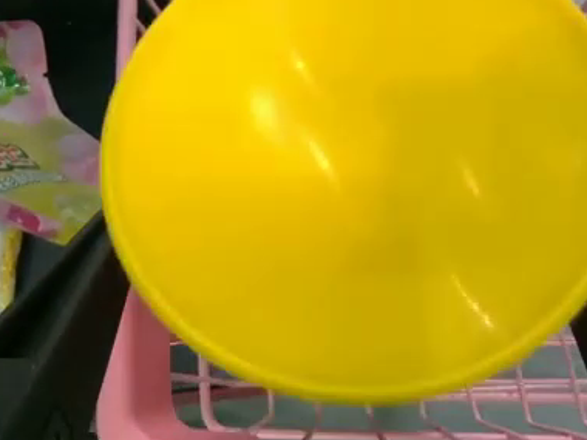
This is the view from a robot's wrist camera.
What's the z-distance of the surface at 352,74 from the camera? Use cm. 8.9 centimeters
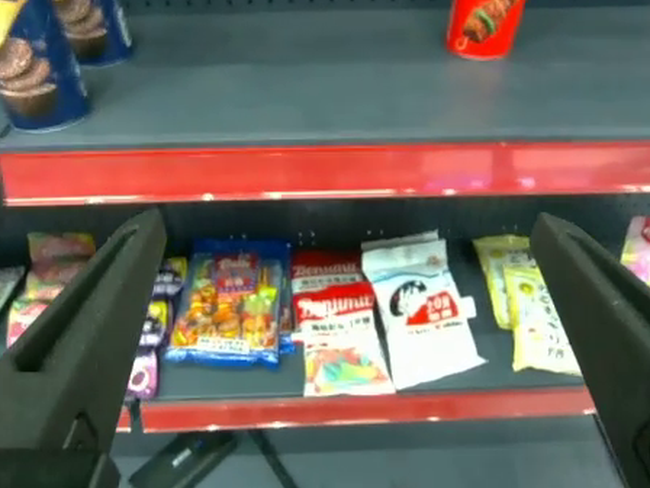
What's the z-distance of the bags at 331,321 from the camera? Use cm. 70.3 centimeters
